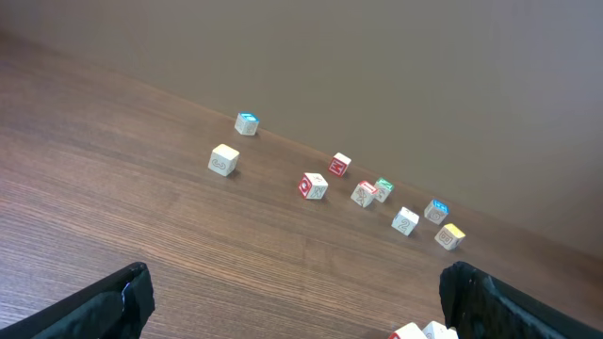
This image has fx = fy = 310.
Which way is the airplane-marked cube located at (x=224, y=154), left or right of the gripper jaws?
Answer:
left
Given the gripper's current pointing direction, how far ahead of the fingertips is the airplane-marked cube located at (x=224, y=154)?
Answer:
32.0 cm
